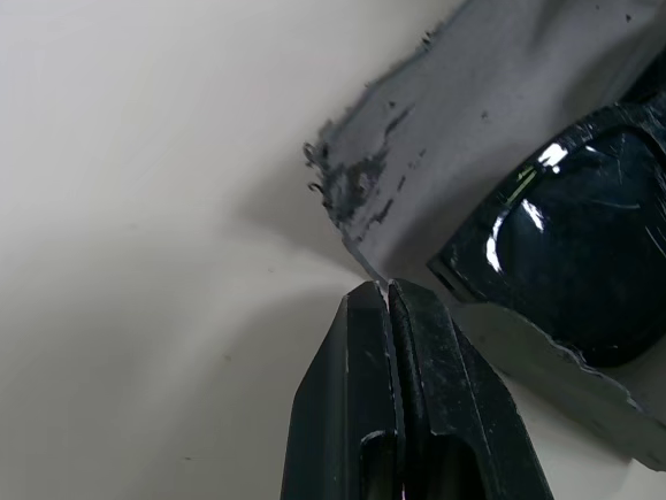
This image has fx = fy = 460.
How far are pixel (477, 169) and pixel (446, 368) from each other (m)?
Roughly 0.08 metres.
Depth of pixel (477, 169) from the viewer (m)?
Roughly 0.13 metres.
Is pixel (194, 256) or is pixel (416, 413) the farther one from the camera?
Pixel (194, 256).
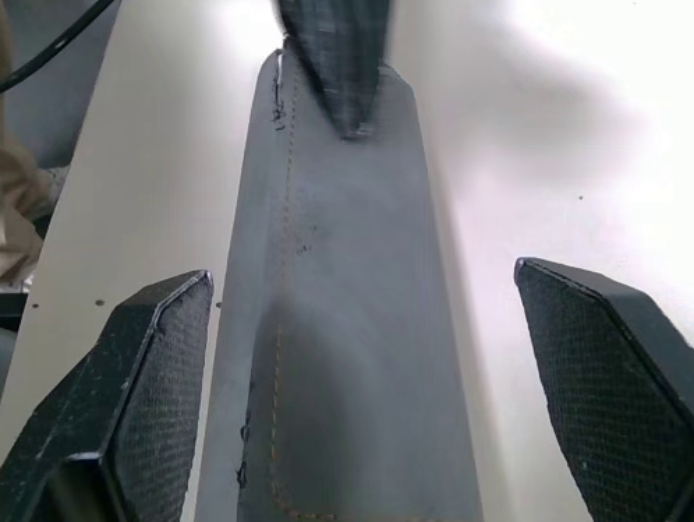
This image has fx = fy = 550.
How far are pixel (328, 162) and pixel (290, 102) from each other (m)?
Roughly 0.02 metres.
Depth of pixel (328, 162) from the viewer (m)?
Roughly 0.15 metres.
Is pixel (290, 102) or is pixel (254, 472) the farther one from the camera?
Pixel (290, 102).
